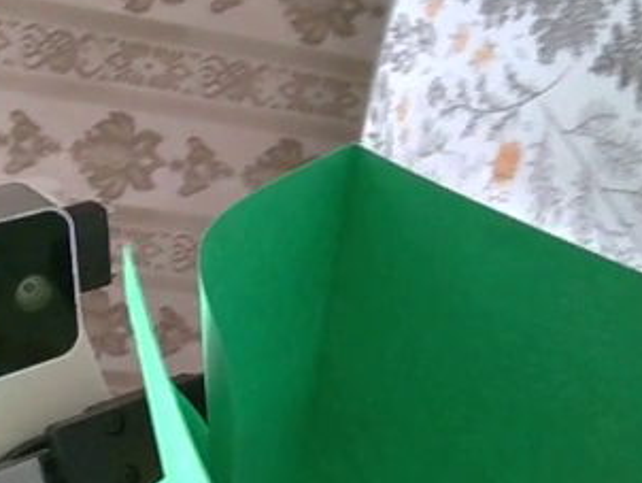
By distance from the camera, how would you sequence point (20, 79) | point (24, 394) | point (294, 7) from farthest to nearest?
point (294, 7), point (20, 79), point (24, 394)

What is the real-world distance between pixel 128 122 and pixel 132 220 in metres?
0.076

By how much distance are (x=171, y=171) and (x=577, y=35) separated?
0.351 meters

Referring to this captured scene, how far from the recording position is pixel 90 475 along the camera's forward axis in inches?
8.12

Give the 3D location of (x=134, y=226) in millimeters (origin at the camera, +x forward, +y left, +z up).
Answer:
(648, 148, 12)

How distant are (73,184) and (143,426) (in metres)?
0.444

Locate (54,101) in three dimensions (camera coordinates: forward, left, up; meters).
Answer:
(0.604, 0.198, 0.104)

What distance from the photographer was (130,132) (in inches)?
24.74

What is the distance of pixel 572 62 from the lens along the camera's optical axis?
0.381m

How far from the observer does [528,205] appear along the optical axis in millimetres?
399

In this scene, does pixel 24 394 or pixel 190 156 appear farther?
pixel 190 156

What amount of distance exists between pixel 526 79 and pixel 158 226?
337mm

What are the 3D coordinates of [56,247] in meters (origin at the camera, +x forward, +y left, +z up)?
(0.198, 0.065, -0.001)

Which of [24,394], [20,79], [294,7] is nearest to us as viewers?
[24,394]

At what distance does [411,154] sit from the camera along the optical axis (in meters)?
0.517

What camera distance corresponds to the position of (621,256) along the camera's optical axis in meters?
0.336

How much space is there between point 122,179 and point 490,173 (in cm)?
31.3

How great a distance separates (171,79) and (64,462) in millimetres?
465

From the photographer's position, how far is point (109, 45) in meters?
0.607

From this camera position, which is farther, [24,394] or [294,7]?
[294,7]

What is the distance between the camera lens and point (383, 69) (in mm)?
570

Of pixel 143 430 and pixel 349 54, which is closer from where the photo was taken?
pixel 143 430

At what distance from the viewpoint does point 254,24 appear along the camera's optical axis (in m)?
0.638
